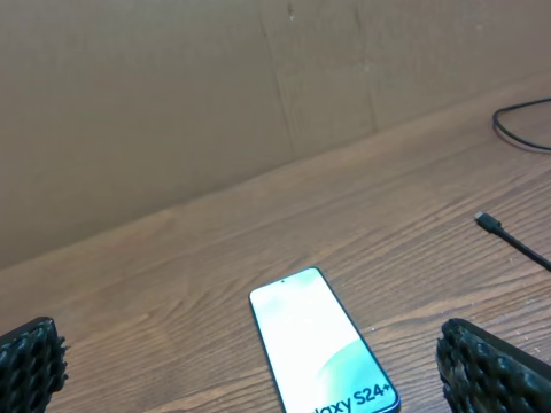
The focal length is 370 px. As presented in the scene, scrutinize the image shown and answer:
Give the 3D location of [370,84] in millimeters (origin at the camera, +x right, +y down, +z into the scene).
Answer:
(154, -202, 630)

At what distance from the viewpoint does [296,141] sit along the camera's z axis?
645 millimetres

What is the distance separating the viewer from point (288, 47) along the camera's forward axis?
0.576m

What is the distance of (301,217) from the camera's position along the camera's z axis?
0.492 m

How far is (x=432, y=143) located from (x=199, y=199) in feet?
1.223

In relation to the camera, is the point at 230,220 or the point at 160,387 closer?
the point at 160,387

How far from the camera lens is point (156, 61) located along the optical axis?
545 mm

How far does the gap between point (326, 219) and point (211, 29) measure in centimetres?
32.7

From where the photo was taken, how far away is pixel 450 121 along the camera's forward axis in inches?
24.49

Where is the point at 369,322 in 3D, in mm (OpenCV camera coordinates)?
(78, 98, 321)

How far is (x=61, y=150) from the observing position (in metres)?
0.574

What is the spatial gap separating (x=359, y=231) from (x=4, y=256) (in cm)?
62.8

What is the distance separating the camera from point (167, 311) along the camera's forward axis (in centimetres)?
39.9

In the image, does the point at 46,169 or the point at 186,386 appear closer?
the point at 186,386

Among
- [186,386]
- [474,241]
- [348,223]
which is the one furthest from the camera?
[348,223]

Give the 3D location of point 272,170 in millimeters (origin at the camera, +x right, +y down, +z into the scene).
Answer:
(-7, -62, 647)

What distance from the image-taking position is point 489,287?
32.3 cm

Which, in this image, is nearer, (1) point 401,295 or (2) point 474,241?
(1) point 401,295

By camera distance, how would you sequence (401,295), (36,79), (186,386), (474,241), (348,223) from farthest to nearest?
(36,79) > (348,223) > (474,241) > (401,295) > (186,386)

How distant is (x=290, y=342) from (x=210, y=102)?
0.408 m

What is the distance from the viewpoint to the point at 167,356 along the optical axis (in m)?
0.343

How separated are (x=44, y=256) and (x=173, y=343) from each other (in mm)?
382

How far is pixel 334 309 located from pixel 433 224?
156 mm
